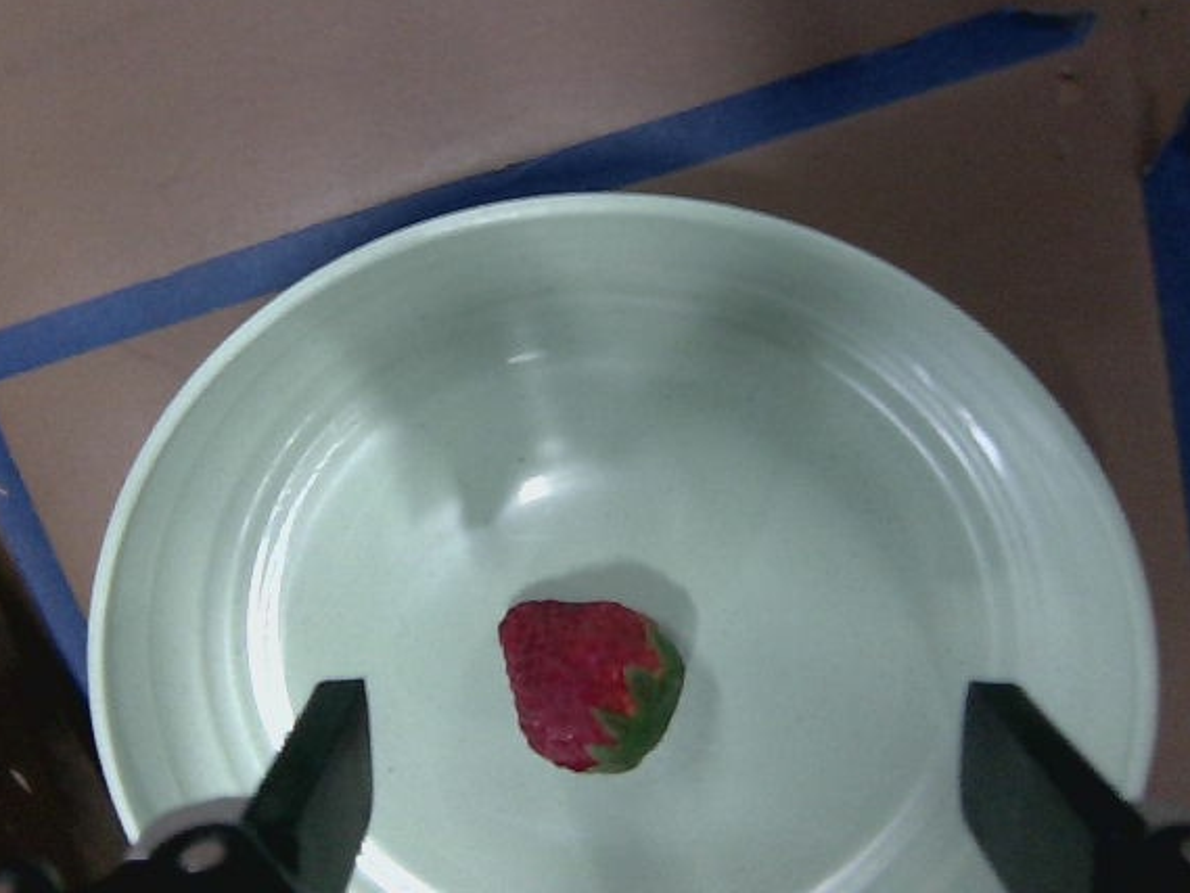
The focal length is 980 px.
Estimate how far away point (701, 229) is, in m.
0.159
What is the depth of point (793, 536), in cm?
19.0
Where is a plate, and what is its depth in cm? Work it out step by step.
Location: (687, 410)
Edge pixels: (105, 543), (1130, 543)
Apparent span = 1130 − 105 = 1025 px
Actual span ≈ 18.5 cm
Distance = focal length × actual span / apparent span = 980 × 18.5 / 1025 = 17.7 cm
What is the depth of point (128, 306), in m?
0.194
